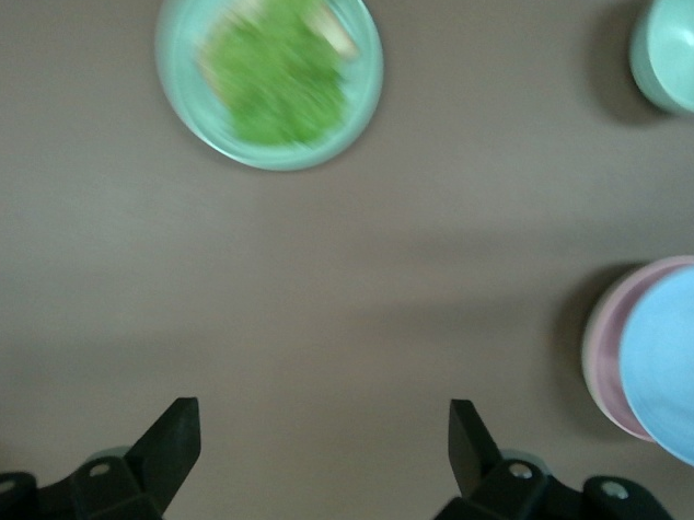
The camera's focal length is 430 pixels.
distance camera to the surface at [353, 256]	43.7 centimetres
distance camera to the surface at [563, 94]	43.6 centimetres
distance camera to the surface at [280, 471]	45.2 centimetres
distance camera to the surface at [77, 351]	42.7 centimetres
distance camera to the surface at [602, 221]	45.2 centimetres
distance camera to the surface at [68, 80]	40.3 centimetres
